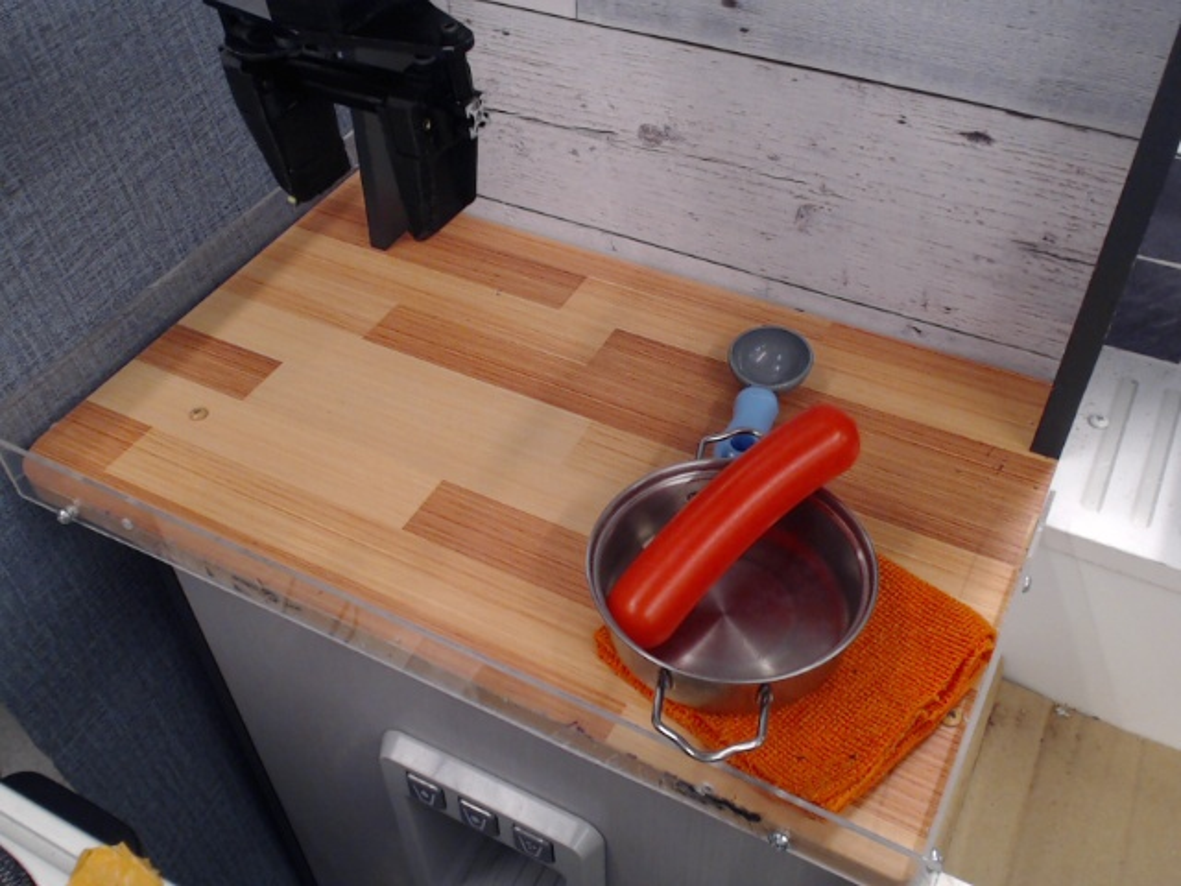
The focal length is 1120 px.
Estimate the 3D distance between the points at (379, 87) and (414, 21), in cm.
2.3
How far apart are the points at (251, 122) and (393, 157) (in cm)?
6.1
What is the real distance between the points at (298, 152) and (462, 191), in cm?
5.9
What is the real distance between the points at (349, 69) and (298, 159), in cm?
4.4
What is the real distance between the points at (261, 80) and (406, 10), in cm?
5.7
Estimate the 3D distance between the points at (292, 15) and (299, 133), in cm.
5.3
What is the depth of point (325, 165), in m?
0.385
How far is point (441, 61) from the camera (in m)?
0.314
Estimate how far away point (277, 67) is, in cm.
35.2
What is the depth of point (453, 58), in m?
0.312
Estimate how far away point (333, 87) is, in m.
0.344
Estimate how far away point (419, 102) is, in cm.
31.8
